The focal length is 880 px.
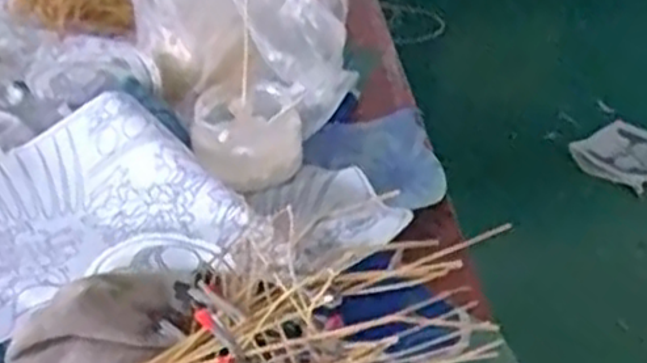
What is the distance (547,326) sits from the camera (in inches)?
80.62

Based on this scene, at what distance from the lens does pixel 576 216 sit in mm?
2026

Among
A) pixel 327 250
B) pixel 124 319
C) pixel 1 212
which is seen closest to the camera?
pixel 124 319

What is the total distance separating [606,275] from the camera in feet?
6.580

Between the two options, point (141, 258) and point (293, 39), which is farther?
point (293, 39)

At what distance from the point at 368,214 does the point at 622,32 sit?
1.980 metres

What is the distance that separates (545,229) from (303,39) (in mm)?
1260

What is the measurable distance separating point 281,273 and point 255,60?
0.352 metres

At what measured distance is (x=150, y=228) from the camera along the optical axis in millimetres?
792

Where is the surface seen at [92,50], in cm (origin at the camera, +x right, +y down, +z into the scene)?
(-28.1, -16.0, 106.1)

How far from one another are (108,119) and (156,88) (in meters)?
0.105

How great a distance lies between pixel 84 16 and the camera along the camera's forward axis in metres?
1.135

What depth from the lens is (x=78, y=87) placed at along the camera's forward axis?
956 millimetres

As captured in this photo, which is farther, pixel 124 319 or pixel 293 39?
pixel 293 39

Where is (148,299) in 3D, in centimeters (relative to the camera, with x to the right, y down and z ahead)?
(-13.7, 9.2, 68.7)

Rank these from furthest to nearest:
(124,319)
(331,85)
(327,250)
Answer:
(331,85) → (327,250) → (124,319)

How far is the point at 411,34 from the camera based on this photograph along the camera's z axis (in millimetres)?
2408

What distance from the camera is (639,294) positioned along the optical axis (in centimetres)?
200.3

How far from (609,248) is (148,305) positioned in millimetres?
1533

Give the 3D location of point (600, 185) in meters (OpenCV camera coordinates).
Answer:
(0.608, 0.008, 1.975)

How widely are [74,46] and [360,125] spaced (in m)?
0.373

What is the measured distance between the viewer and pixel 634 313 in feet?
6.578

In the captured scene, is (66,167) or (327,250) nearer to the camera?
(327,250)
